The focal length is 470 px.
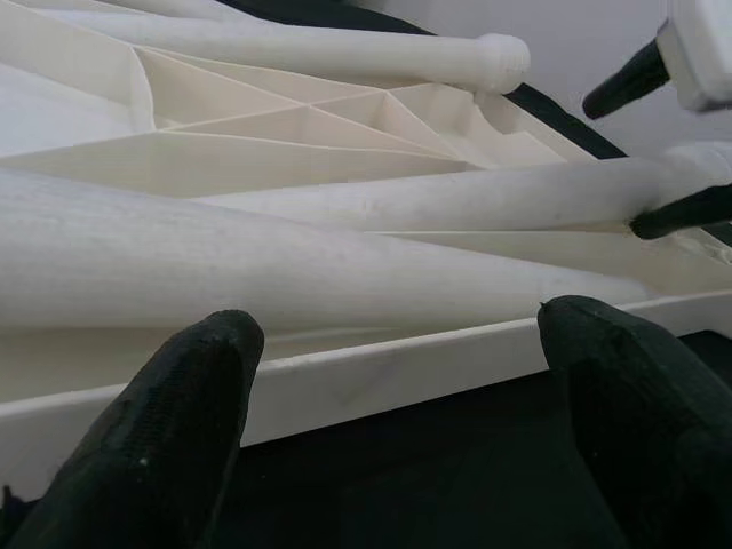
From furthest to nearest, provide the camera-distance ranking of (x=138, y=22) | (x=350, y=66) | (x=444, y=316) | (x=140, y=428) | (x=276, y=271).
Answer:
(x=350, y=66), (x=138, y=22), (x=444, y=316), (x=276, y=271), (x=140, y=428)

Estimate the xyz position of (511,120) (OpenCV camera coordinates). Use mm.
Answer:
(132, -142, 430)

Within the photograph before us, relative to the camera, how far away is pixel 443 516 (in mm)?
146

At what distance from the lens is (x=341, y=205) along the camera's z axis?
0.167 metres

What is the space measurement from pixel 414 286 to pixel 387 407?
42 mm

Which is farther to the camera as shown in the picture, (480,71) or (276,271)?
(480,71)

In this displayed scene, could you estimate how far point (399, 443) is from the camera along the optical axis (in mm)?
161

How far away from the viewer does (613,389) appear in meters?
0.071

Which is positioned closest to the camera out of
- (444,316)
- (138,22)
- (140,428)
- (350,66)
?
(140,428)

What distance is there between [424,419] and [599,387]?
0.100 m

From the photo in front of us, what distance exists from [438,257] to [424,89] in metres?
0.295

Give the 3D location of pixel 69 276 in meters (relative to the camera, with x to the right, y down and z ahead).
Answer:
(-0.065, 0.001, 0.100)

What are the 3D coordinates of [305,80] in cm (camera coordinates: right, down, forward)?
(-4.3, -12.9, 31.1)

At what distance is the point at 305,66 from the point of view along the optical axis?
34.2cm

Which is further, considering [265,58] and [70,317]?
[265,58]

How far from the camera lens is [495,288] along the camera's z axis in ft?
0.531

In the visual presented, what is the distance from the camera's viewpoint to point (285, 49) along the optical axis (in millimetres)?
330

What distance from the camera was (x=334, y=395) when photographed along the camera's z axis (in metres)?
0.137

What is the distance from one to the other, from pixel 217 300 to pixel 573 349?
81 mm

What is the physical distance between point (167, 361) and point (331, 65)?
326mm

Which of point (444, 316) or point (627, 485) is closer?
point (627, 485)

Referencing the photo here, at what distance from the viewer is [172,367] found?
0.072m

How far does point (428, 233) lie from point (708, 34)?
11.6cm
